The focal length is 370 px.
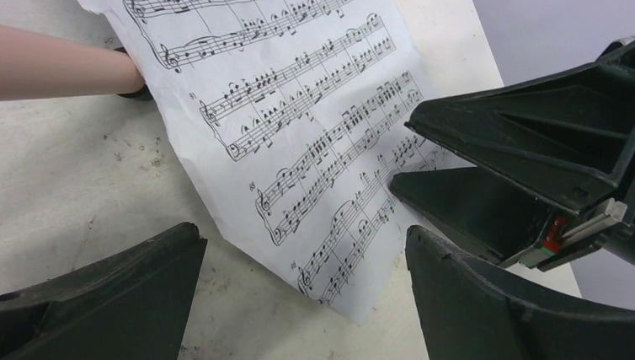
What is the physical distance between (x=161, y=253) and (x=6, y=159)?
64mm

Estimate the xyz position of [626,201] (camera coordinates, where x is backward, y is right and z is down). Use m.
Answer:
(-0.147, 0.125, 0.009)

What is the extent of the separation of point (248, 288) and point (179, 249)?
47mm

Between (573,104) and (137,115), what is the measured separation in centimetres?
18.5

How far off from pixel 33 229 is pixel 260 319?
0.307ft

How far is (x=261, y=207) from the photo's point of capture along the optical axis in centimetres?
16.6

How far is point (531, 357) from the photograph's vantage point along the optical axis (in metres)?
0.061

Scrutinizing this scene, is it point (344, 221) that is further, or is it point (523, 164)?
point (344, 221)

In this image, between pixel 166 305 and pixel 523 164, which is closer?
pixel 166 305

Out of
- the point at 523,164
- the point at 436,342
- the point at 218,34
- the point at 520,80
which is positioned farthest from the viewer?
the point at 520,80

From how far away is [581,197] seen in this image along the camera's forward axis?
5.46 inches

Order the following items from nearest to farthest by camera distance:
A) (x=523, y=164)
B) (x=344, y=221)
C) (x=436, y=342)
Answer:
(x=436, y=342) < (x=523, y=164) < (x=344, y=221)

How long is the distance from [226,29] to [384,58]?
4.67 inches

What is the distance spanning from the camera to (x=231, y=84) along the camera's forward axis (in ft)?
0.552

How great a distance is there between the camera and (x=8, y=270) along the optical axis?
11.4 cm

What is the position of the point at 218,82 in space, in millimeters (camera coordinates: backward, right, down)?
(-163, -44, -44)

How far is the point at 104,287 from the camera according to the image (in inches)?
3.21

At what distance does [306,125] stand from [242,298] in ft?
0.308

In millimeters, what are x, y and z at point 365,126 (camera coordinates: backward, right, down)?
(-228, 30, -33)

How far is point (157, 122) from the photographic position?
5.96 inches

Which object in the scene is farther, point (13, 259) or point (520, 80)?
point (520, 80)

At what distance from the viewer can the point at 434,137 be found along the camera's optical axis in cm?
16.5

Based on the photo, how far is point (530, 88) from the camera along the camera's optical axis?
6.40 inches
